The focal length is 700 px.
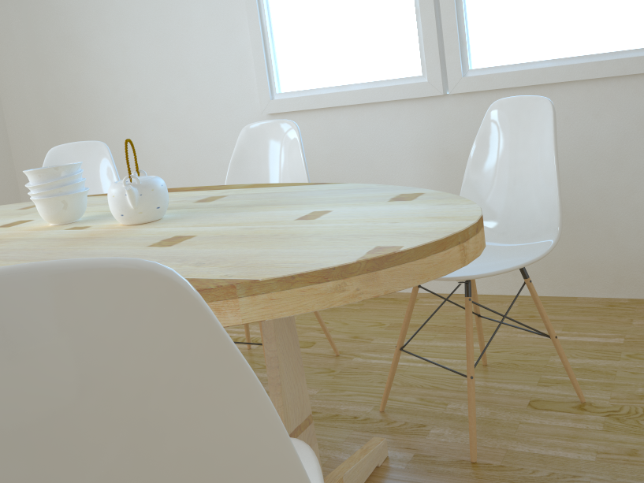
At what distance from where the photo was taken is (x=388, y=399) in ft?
7.41

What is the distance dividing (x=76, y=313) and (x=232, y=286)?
51 cm

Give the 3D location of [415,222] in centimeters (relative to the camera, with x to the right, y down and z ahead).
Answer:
(18, -4, 134)

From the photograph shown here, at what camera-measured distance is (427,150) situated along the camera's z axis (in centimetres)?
305

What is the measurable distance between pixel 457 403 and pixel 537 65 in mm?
1383

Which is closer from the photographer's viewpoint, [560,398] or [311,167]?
[560,398]

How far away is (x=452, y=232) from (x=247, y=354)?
1730mm

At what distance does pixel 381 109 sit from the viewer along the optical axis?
3.10 meters

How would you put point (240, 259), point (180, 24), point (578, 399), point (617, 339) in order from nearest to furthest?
point (240, 259) → point (578, 399) → point (617, 339) → point (180, 24)

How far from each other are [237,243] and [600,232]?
75.6 inches

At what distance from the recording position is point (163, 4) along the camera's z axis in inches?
139

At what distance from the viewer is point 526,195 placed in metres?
2.05

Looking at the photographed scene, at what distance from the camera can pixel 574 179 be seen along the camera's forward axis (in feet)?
9.13

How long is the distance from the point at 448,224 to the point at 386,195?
409mm

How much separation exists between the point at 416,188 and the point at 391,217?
0.33 m

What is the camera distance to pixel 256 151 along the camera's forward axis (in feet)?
8.72

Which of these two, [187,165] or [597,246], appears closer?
[597,246]

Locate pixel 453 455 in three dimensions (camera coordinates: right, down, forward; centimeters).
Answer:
(35, 57, 189)

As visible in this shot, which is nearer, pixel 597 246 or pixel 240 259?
pixel 240 259

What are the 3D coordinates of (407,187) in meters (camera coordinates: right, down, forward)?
(0.22, -0.14, 1.75)

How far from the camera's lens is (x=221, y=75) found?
346 centimetres

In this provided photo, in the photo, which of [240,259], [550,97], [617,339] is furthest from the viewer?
[550,97]

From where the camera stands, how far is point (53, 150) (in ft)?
9.62
